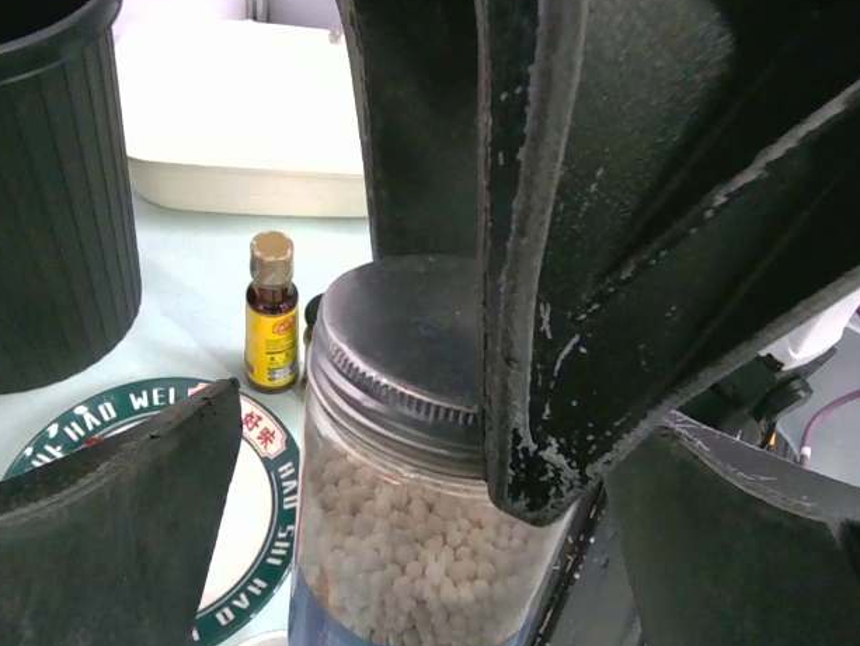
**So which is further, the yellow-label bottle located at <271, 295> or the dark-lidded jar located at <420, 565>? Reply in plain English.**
Out of the yellow-label bottle located at <271, 295> and the dark-lidded jar located at <420, 565>, the one further from the camera is the yellow-label bottle.

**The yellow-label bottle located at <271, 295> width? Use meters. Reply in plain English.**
The width of the yellow-label bottle located at <271, 295> is 0.035 m.

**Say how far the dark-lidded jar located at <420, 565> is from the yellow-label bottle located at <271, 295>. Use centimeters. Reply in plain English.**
distance from the dark-lidded jar located at <420, 565> to the yellow-label bottle located at <271, 295> is roughly 32.8 cm

